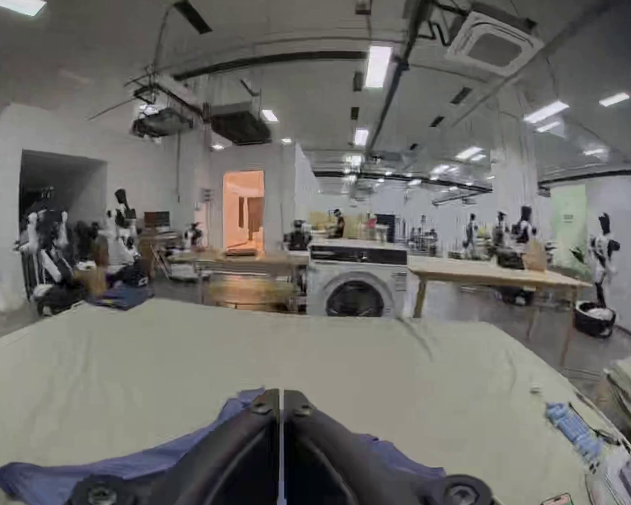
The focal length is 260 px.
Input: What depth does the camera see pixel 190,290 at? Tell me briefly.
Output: Around 10.9 feet.
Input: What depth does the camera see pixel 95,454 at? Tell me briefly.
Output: Around 0.7 feet.
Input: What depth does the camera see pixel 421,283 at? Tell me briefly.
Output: Around 4.9 feet.
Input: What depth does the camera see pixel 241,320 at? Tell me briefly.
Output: Around 3.2 feet.
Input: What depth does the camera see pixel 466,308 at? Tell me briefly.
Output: Around 10.6 feet.
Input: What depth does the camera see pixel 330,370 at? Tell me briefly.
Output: Around 2.1 feet.
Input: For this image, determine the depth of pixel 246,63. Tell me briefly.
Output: That's 11.0 feet.
